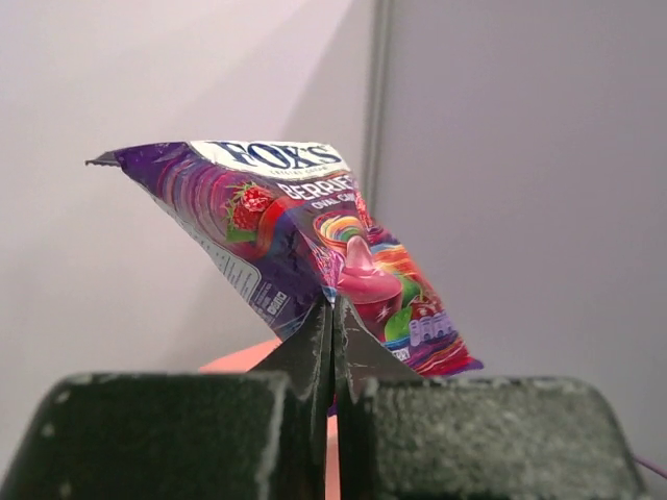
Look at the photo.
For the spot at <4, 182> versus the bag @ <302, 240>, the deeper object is the spot at <4, 182>.
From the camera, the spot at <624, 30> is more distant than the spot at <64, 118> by 15.5 centimetres.
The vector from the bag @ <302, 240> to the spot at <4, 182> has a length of 44.6 centimetres.
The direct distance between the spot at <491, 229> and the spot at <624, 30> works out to 37.7 centimetres.
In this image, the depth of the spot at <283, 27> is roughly 65.5 centimetres.
